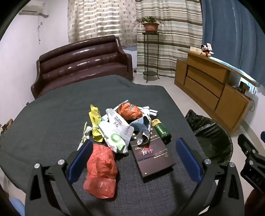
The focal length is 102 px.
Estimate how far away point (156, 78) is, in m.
1.910
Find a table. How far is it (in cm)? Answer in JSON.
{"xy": [50, 116], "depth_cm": 25.6}
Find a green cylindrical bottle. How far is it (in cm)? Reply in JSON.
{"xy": [161, 130], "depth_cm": 17.4}
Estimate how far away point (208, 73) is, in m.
0.862
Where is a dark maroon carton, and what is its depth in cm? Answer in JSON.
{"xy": [152, 160], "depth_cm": 13.5}
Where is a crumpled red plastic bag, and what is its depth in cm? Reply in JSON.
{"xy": [101, 173], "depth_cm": 11.1}
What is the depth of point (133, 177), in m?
0.135
